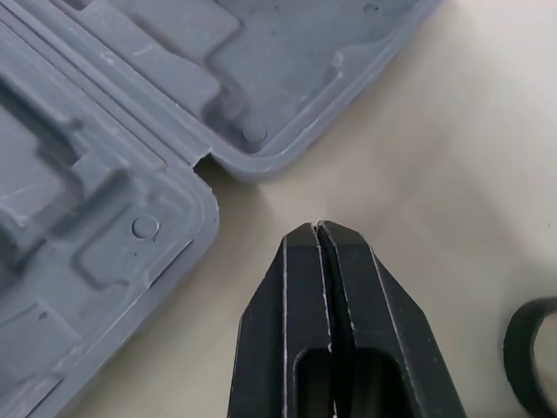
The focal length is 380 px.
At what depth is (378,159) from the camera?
0.141 meters

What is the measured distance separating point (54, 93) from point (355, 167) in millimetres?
101

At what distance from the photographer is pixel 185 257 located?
10.9cm

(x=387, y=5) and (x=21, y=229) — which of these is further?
(x=387, y=5)

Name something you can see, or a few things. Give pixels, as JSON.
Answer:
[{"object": "black tape roll", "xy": [549, 362]}]

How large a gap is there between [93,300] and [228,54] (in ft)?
0.335

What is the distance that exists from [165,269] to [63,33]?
8.4cm

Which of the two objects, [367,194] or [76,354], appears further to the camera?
[367,194]

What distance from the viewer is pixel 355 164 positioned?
0.138 meters

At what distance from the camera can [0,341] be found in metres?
0.103

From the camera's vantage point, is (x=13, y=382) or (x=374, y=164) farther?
(x=374, y=164)

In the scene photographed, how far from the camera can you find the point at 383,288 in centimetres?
6.5

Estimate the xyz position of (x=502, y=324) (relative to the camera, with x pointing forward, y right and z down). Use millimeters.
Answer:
(127, 77, 40)

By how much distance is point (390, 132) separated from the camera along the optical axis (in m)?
0.146

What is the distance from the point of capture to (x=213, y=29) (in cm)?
15.1

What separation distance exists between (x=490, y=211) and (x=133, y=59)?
0.459ft

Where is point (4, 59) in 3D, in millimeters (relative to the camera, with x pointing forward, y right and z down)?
(116, -84, -46)

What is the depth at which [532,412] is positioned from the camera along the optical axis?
0.117m
